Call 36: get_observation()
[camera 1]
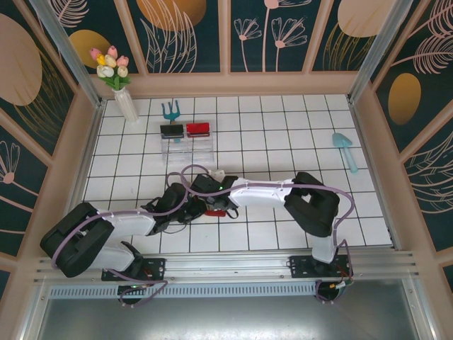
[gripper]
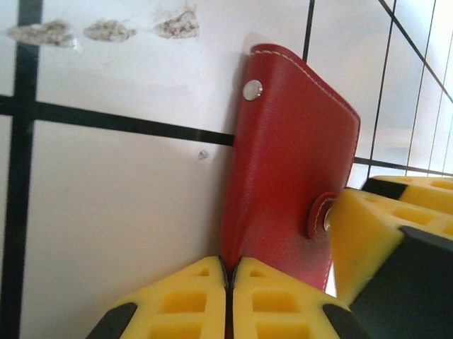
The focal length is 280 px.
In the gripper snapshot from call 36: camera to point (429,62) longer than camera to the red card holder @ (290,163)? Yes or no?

yes

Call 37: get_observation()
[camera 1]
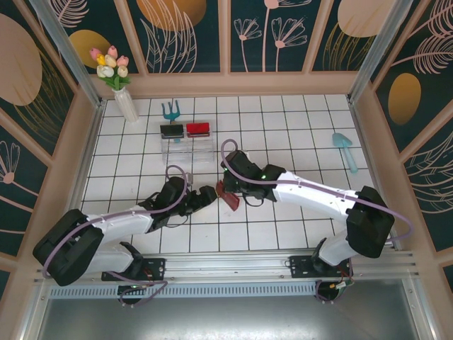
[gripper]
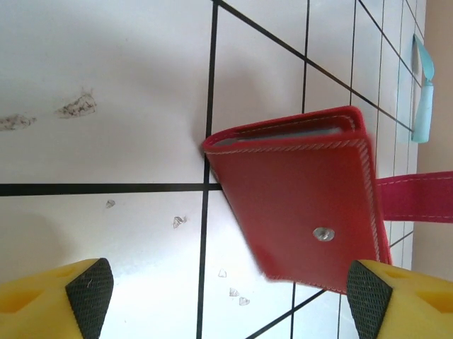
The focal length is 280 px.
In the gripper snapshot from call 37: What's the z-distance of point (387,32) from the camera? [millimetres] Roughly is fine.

382 millimetres

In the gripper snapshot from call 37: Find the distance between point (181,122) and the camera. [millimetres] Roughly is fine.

135 millimetres

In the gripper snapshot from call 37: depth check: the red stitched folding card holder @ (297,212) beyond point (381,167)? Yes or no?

no

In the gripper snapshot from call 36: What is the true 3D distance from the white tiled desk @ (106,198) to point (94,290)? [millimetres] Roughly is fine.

25 millimetres

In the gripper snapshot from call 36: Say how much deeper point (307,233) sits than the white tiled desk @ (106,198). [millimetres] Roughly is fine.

45 millimetres

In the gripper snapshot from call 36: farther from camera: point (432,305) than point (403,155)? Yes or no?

no

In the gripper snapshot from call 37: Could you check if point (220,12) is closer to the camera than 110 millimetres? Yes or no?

no

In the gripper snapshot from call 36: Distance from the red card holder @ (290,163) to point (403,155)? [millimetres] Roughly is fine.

203 millimetres

